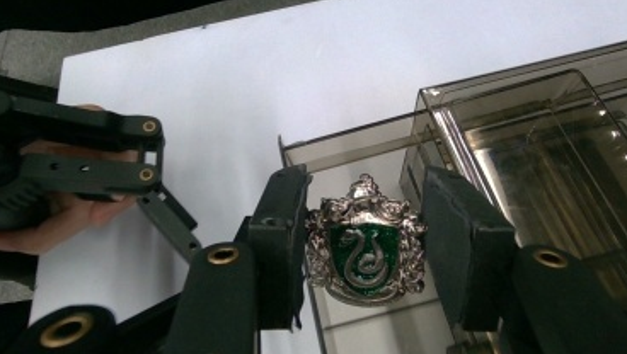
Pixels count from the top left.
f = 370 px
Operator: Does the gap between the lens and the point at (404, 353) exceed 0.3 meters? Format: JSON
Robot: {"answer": false}
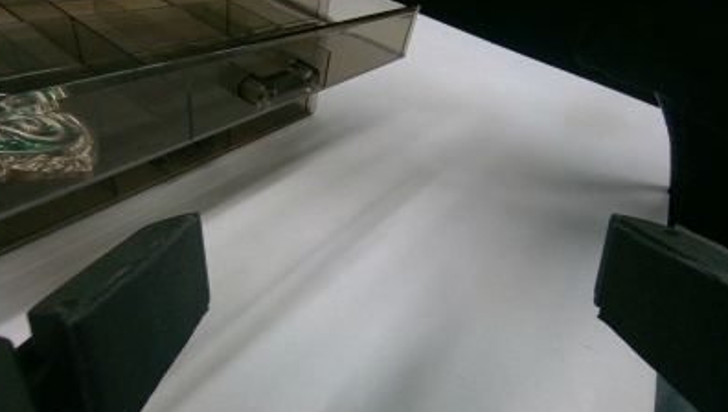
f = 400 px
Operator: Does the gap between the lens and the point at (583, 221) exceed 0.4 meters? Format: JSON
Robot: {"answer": false}
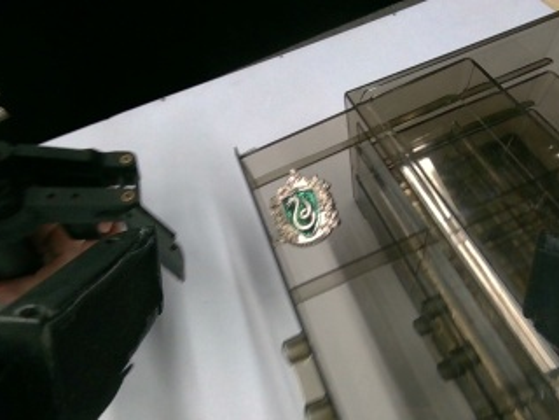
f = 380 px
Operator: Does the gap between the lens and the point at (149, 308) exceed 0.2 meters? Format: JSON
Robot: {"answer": false}
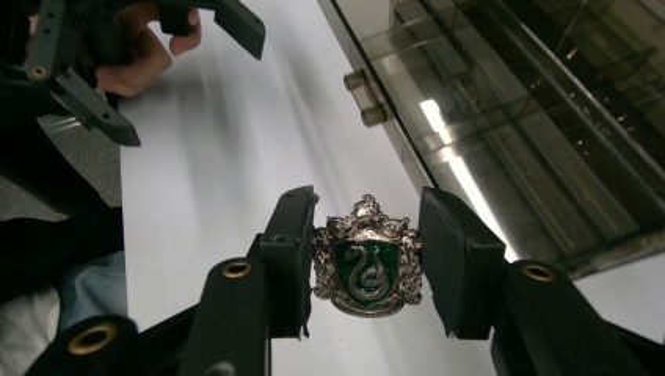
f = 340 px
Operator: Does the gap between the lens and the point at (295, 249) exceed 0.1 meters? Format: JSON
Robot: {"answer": false}
